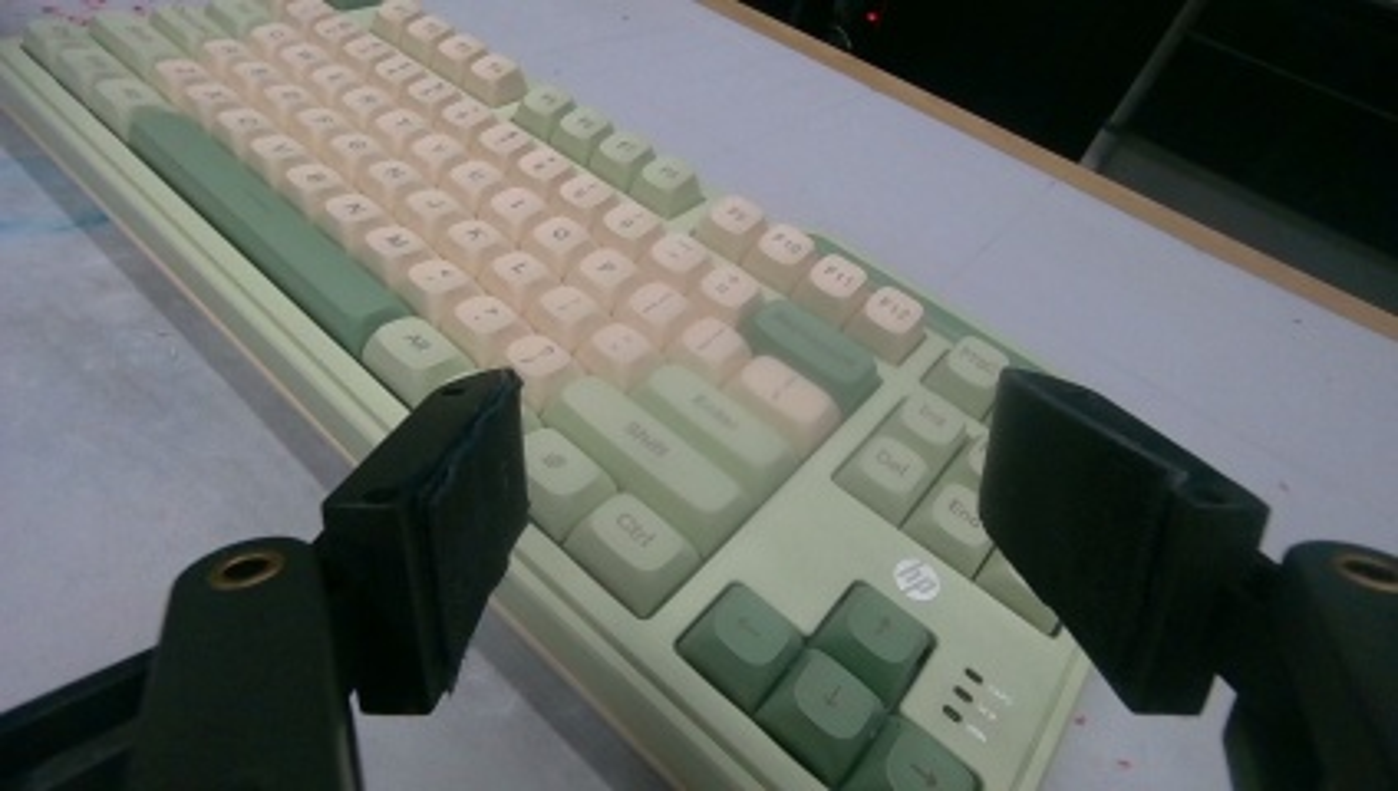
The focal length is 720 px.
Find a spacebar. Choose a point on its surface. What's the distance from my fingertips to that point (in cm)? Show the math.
Where the fingertips would meet: pixel (754, 437), depth ≈ 11.2 cm
Spacebar: pixel (304, 262), depth ≈ 18.0 cm
Forward = object depth − fingertip depth = 18.0 − 11.2 = 6.8 cm
Right of the fingertips ≈ -10.8 cm
Down from the fingertips ≈ -4.0 cm
Distance = √(forward² + right² + down²) = √(6.8² + (-10.8)² + (-4.0)²) = 13.4 cm
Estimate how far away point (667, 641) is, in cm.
13.6
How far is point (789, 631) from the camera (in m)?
0.14
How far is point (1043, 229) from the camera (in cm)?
34.6
